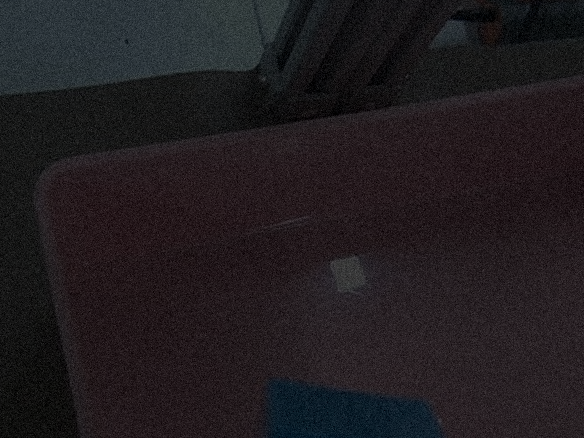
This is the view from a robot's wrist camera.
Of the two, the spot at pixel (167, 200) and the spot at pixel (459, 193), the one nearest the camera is the spot at pixel (167, 200).
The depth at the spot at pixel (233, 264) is 38.1cm.
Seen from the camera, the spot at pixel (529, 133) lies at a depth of 37.0cm.
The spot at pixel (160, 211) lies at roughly 33.3cm from the camera.
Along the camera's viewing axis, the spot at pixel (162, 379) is 35.5cm out.
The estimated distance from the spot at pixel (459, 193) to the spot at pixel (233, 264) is 12.6cm.
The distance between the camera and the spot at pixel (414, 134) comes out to 33.1cm.
